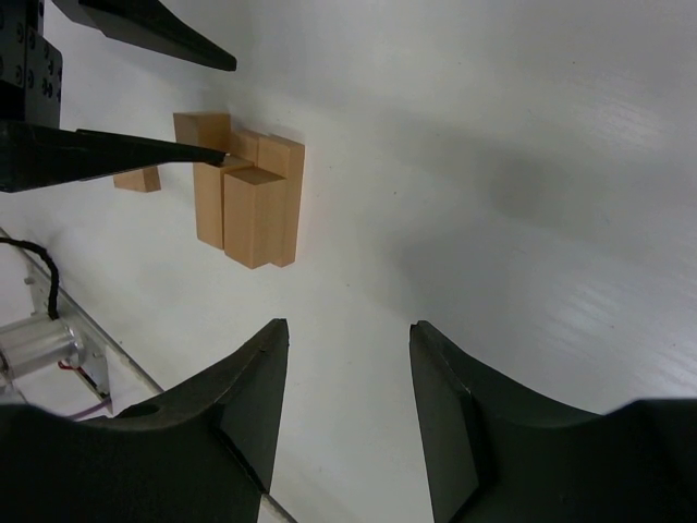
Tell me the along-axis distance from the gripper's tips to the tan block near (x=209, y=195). about 11.1 cm
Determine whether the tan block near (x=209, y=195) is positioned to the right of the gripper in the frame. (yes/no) no
